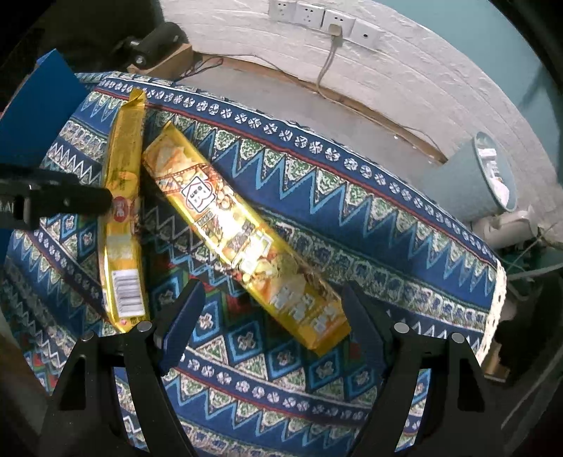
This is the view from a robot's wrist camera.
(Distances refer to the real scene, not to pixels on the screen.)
- distance from point x=250, y=300 to point x=251, y=286: 0.03 m
- distance camera to point x=358, y=317: 0.09 m
- point x=226, y=396 camera distance: 0.14 m
- viewer distance to point x=250, y=300: 0.16 m
